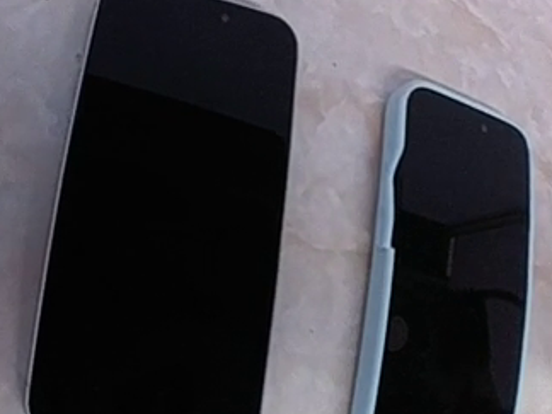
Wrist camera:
Input: Are the camera and the spot at column 120, row 368 separated by more than 10 centimeters? (yes/no)
Output: yes
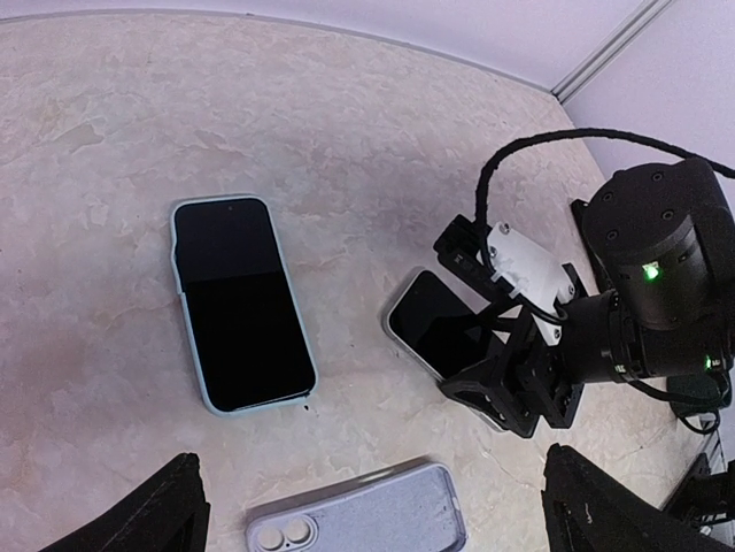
Input: Are the camera and the spot at column 416, row 55 separated by more than 100 centimeters? (yes/no)
Output: no
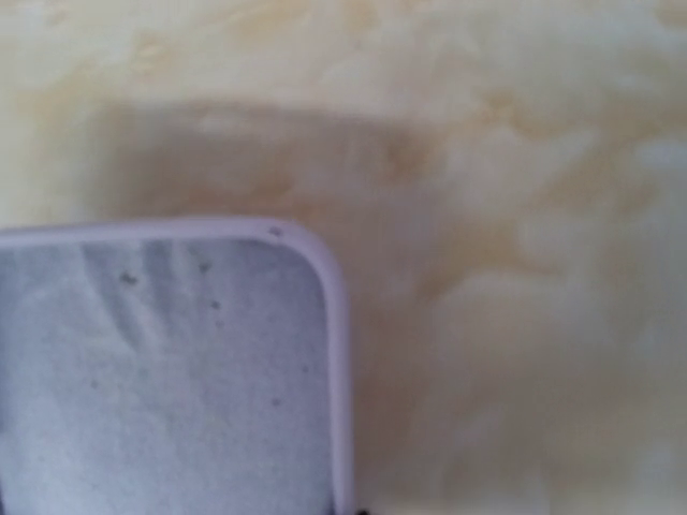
Input: Are the camera and the spot at column 370, row 475 separated by more than 5 centimeters? (yes/no)
Output: yes
